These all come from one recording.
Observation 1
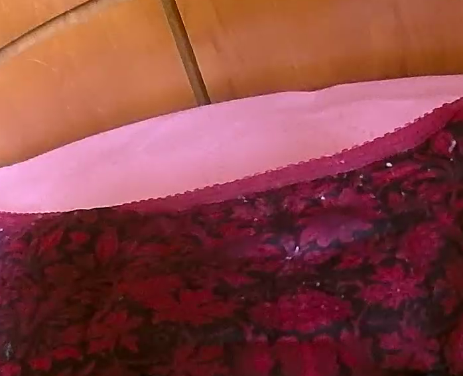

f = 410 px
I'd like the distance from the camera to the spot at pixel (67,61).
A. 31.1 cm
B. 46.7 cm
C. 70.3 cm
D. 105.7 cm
B
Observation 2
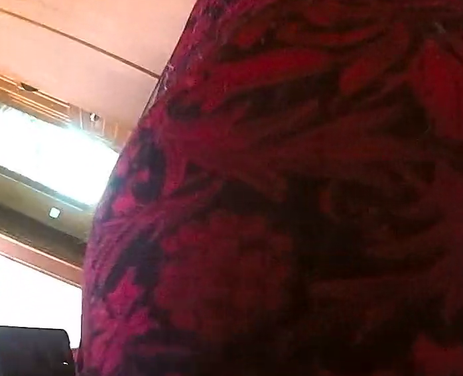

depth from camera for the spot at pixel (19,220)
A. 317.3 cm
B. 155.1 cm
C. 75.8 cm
A
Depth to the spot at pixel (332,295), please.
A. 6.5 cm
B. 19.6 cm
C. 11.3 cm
A
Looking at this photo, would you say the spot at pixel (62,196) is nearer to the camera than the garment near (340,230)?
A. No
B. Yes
A
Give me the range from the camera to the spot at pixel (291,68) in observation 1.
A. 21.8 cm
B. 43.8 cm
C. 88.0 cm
B
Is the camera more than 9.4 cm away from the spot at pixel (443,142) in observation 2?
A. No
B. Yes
A
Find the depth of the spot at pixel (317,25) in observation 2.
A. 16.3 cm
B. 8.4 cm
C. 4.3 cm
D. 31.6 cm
B
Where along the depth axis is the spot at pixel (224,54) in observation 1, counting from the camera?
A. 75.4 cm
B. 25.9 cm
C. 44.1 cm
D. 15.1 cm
C
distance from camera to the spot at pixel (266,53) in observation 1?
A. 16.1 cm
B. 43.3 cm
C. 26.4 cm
B
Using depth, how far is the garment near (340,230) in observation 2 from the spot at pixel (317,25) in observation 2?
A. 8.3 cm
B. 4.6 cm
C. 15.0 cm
B
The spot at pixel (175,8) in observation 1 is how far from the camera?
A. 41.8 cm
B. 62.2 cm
A
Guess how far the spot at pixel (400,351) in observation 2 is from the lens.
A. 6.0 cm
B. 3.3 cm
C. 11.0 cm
A
